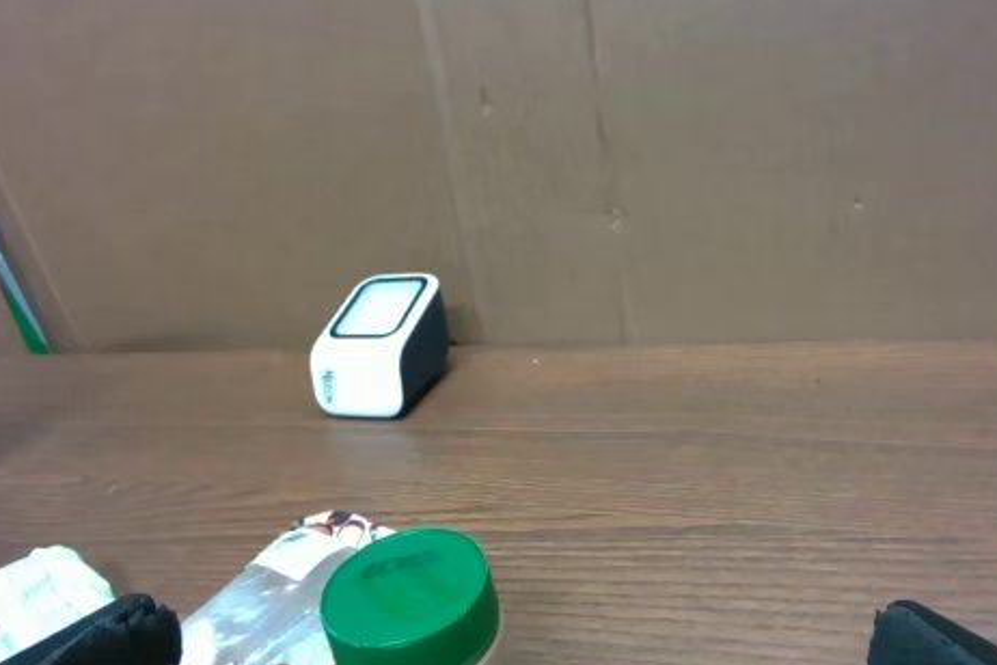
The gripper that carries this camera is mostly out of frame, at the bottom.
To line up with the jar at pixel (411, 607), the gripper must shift left.
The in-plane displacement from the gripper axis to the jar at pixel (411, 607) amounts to 1.8 inches to the left and 4.4 inches down.
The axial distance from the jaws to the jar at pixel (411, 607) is 4.9 inches.
